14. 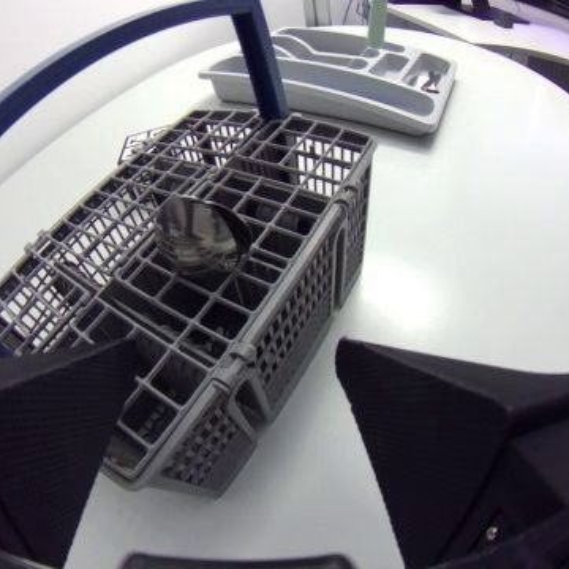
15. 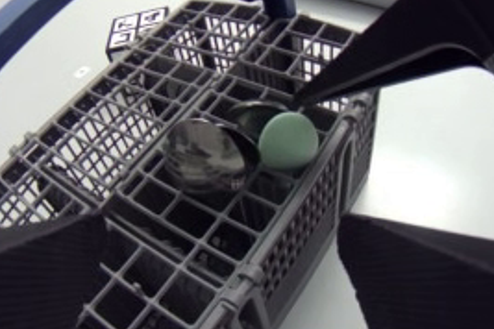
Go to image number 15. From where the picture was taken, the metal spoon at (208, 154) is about 16.0 cm away.
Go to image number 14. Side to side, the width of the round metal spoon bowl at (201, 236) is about 3.7 cm.
